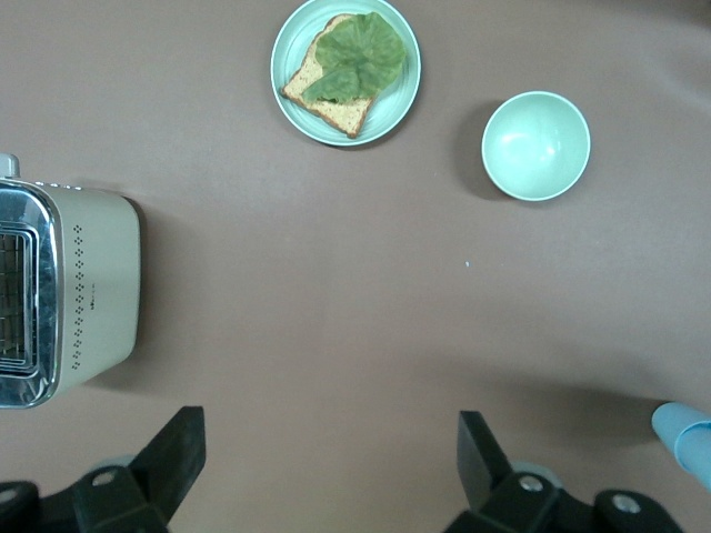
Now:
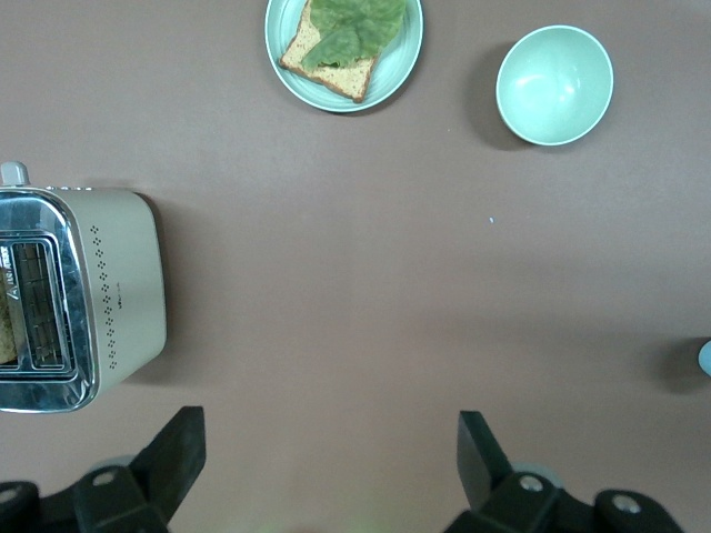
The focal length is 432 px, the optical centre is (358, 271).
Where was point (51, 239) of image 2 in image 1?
[32, 233]
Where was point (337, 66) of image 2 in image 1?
[335, 101]
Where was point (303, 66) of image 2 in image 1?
[303, 97]
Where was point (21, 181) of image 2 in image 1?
[11, 173]
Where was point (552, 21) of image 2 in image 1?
[539, 87]
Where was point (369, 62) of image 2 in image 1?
[366, 102]
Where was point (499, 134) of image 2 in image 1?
[481, 184]
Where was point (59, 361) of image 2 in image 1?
[20, 356]
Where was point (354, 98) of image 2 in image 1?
[349, 133]
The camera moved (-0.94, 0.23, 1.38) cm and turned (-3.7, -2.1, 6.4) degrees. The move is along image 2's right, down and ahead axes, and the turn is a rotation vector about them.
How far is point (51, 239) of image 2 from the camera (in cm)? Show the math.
Same point in image 1: (32, 233)
Lens distortion: small
Without the rotation = (32, 233) rotated by (3.7, 2.1, -6.4) degrees = (51, 241)
Parallax in y = 241 − 239 = 2 px, too small to triangulate
Estimated depth ≈ 44.0 cm
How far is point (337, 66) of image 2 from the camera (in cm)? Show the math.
Same point in image 1: (335, 101)
Lens distortion: small
Without the rotation = (335, 101) rotated by (3.7, 2.1, -6.4) degrees = (330, 71)
Parallax in x = 330 − 337 = -7 px, too small to triangulate
Estimated depth ≈ 53.5 cm
